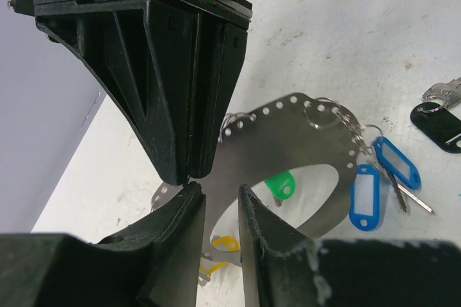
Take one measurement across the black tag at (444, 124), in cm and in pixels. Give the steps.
Actual size: about 2.3 cm
Opposite edges: (433, 140), (453, 114)
Apparent size = sqrt((453 - 433)^2 + (140 - 114)^2) = 33 px
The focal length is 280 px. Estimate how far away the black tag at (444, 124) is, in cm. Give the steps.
Depth = focal length * actual size / apparent size = 280 * 2.3 / 33 = 19.5 cm
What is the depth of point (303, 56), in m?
0.32
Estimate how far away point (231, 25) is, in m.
0.13
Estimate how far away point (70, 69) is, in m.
0.63
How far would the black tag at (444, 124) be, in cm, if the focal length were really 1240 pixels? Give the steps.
Depth = focal length * actual size / apparent size = 1240 * 2.3 / 33 = 86.4 cm
